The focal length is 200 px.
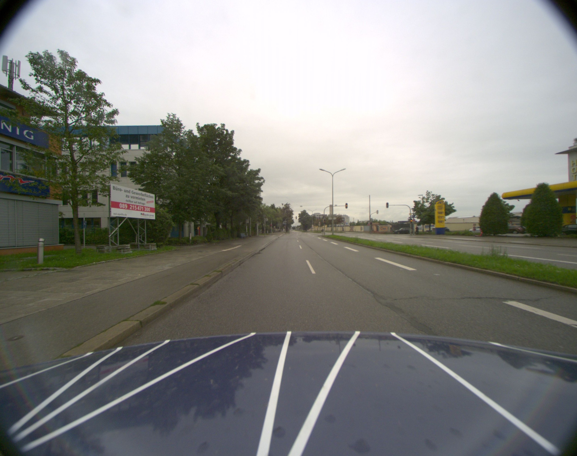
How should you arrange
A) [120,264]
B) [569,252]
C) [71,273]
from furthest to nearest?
1. [569,252]
2. [120,264]
3. [71,273]

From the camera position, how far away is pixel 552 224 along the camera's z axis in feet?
64.7

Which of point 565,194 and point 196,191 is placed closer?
point 196,191

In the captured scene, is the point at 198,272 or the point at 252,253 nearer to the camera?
the point at 198,272

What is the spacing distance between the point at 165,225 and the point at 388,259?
519 inches

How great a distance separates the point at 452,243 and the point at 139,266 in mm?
25756

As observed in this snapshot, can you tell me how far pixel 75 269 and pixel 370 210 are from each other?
63.6 metres

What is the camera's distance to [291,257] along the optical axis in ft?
38.6

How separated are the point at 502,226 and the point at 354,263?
2723 centimetres

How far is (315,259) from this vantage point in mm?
10827

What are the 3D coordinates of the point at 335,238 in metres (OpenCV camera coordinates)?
(5.95, 1.09, 26.13)

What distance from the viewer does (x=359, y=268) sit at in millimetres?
8176

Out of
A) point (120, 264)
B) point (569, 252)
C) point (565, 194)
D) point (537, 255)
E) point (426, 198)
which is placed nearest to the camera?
point (120, 264)

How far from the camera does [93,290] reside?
5228 millimetres

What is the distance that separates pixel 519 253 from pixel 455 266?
9.97 meters

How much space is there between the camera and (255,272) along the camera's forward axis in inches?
314

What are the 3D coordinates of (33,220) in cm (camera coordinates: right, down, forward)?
(-1573, -60, 1243)

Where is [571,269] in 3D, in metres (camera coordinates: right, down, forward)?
(9.96, 1.39, 7.17)

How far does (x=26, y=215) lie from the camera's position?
1212 centimetres

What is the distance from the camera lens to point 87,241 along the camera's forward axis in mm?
19619

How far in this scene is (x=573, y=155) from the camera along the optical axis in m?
36.8

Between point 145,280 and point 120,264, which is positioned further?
point 120,264

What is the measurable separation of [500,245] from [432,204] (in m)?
23.0
